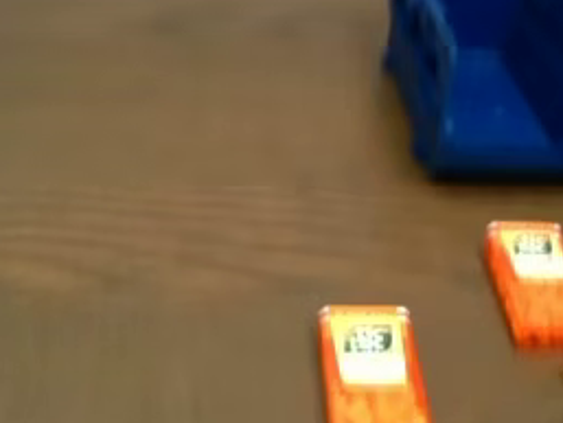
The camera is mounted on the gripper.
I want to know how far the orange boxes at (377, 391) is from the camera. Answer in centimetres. 27.8 cm.
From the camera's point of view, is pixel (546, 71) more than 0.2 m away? Yes.
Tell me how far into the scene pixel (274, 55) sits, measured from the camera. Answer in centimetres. 48.4 cm.
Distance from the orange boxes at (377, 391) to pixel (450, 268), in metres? 0.090 m.
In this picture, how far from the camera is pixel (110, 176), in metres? 0.378 m.
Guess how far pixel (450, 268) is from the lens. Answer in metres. 0.345 m.
